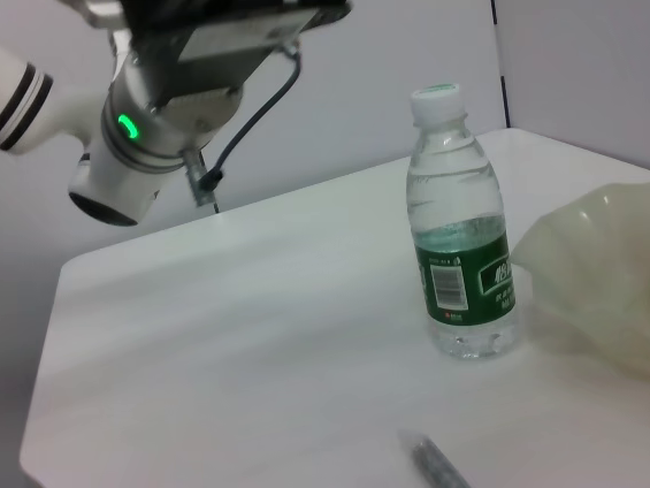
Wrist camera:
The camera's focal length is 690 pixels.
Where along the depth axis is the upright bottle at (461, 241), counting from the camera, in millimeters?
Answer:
About 428 mm.
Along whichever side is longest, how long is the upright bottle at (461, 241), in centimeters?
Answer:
Roughly 17.7 cm.
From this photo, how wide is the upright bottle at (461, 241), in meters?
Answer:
Around 0.058 m across.
